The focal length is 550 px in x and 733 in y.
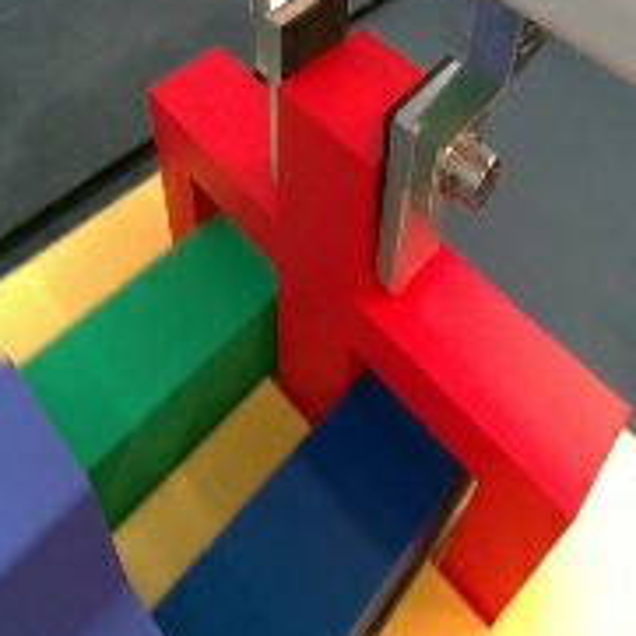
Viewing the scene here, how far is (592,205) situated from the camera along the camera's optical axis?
0.34 metres

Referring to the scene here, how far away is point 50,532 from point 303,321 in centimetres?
9.2

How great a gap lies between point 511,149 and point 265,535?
0.30 metres

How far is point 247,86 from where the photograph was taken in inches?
7.32

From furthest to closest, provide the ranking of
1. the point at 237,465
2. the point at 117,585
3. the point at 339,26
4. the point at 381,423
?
the point at 237,465 > the point at 381,423 > the point at 339,26 > the point at 117,585

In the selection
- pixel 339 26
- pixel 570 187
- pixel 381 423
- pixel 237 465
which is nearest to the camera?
pixel 339 26

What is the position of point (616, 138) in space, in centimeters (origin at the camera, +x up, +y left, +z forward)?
(9.4, -20.9, 38.4)

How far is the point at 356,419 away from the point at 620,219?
26.0 centimetres

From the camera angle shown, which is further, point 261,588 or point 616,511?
point 616,511

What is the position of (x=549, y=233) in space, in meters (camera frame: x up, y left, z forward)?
(0.038, -0.139, 0.329)

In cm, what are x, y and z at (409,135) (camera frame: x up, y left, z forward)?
(2.7, -1.8, 10.8)

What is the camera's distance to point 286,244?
159mm

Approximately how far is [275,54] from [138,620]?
0.10 metres

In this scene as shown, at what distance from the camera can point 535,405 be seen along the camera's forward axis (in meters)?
0.13

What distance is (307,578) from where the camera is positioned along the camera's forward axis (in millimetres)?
137

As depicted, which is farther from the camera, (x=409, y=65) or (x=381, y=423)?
(x=381, y=423)

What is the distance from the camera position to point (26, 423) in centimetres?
10.2

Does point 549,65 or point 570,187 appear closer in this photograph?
point 570,187

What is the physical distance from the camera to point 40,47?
0.995ft

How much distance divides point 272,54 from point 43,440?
0.08m

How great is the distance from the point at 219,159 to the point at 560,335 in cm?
20.3

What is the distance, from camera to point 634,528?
0.18 meters

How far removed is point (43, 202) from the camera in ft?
1.00
